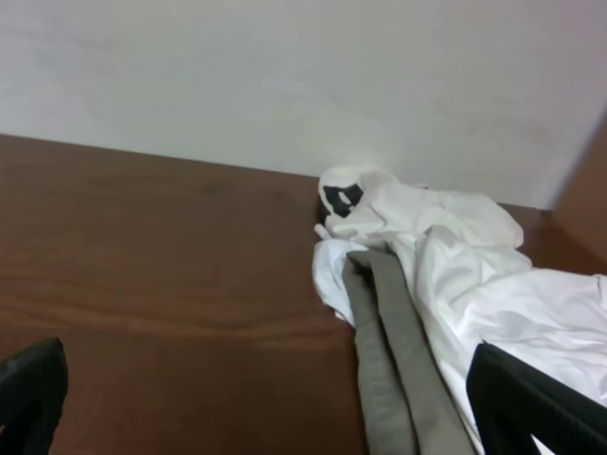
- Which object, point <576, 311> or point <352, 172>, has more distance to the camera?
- Point <352, 172>.
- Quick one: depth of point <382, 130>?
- 62.1 cm.
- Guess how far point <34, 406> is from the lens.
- 7.7 cm.
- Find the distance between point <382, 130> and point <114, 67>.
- 38.6 cm.
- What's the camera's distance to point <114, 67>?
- 52.0 cm.
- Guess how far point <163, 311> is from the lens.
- 33.0 cm.
